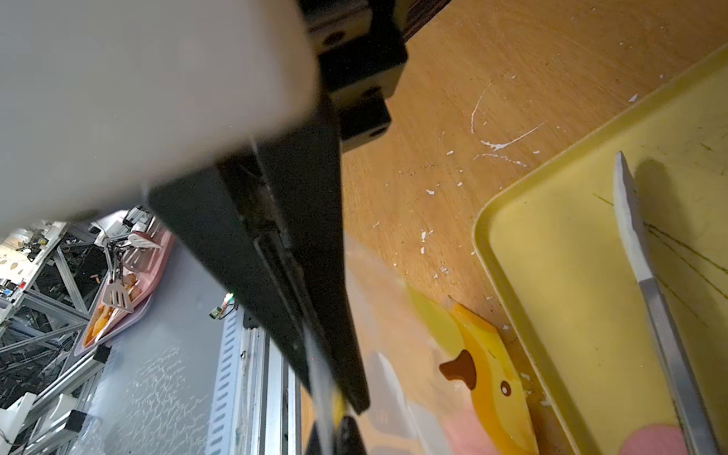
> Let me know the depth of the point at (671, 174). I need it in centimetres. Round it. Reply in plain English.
Looks like 25 centimeters.
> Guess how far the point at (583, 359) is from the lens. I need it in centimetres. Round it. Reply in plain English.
The camera is 23 centimeters from the point at (583, 359).
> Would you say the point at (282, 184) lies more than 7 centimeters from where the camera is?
yes
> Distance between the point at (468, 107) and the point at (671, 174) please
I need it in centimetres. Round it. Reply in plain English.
20 centimeters or so.
